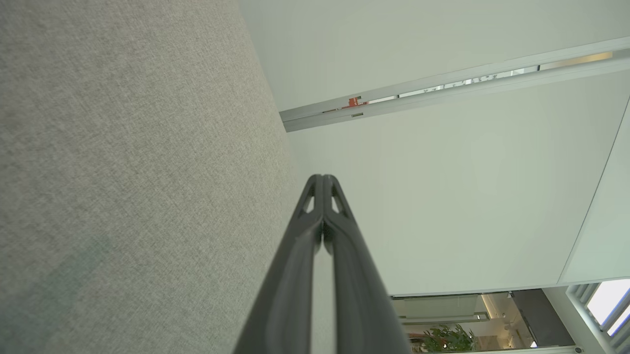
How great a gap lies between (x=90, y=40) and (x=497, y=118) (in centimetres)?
86.6

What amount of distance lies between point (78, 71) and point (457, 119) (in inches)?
31.60

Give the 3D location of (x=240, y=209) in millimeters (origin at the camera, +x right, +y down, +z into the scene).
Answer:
(-78, 43, 249)

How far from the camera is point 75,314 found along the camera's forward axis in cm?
11.1

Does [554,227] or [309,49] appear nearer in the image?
[309,49]

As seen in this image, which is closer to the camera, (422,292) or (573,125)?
(573,125)

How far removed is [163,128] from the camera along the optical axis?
0.17 meters

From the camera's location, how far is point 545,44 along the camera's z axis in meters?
0.57

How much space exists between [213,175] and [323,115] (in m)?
0.56

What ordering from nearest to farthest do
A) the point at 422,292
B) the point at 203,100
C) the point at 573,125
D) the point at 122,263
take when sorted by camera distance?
the point at 122,263 < the point at 203,100 < the point at 573,125 < the point at 422,292

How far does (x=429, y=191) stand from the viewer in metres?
0.84

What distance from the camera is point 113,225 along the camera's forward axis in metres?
0.13

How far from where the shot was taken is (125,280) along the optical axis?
0.444 feet

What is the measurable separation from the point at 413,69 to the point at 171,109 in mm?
632

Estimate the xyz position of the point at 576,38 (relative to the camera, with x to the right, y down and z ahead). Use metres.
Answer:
(0.650, -0.326, 0.555)

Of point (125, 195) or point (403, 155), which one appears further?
point (403, 155)

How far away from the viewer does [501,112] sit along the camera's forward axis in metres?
0.68

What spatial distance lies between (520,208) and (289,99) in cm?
90.0

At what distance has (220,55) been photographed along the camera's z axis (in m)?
0.26

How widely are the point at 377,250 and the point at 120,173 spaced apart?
102.7 centimetres

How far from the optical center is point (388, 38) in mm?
610

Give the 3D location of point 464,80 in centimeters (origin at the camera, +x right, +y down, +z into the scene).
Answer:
(40.5, -24.0, 64.4)

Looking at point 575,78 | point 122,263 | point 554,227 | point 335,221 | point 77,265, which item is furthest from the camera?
point 554,227
